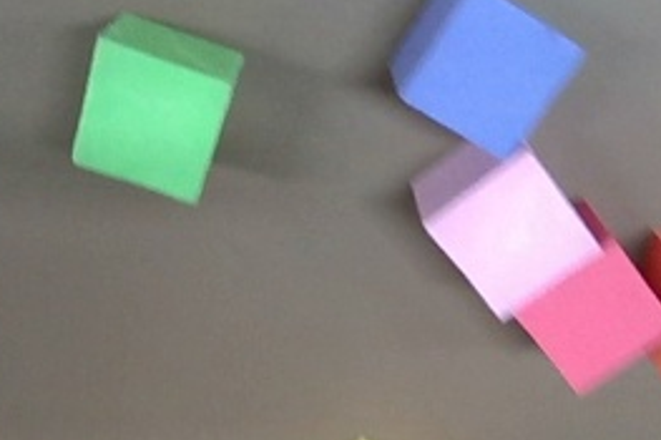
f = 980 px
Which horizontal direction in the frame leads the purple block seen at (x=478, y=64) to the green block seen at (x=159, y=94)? left
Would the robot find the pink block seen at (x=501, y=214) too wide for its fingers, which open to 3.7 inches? no
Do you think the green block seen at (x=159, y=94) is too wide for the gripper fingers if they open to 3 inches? no
